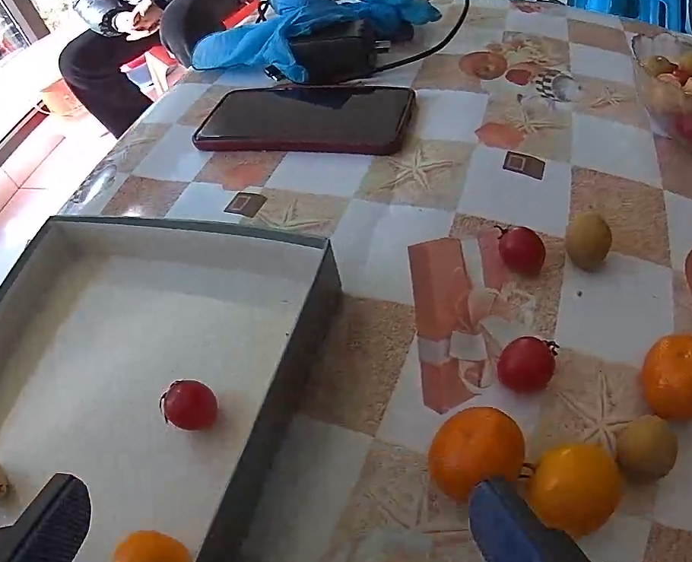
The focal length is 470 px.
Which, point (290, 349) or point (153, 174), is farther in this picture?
point (153, 174)

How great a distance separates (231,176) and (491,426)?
24.1 centimetres

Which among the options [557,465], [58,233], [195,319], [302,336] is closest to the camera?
[557,465]

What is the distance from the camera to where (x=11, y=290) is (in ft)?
0.815

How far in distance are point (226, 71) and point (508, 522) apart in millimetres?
448

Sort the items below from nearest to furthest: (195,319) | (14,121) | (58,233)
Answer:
(195,319) → (58,233) → (14,121)

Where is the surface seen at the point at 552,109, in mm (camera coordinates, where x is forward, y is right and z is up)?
(302, 151, 126)

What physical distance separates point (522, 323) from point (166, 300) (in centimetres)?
18.8

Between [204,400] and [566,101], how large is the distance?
1.043ft

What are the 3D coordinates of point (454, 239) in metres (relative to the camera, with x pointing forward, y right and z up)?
(0.243, 0.057, 0.022)

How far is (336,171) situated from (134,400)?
18.3 centimetres

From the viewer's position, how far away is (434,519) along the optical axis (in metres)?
0.162

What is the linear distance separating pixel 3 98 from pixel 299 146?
1.971m

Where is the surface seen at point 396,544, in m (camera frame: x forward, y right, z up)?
(0.158, 0.022, -0.099)

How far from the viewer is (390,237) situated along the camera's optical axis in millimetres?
252

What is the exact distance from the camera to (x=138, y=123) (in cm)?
39.0

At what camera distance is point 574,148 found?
0.274m

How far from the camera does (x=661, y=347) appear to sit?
16.2 centimetres

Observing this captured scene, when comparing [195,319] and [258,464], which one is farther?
[195,319]

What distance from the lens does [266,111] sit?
1.131 ft

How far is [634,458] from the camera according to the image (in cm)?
14.6

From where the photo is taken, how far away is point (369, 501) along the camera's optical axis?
0.559 ft

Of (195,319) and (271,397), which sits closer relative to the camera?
(271,397)
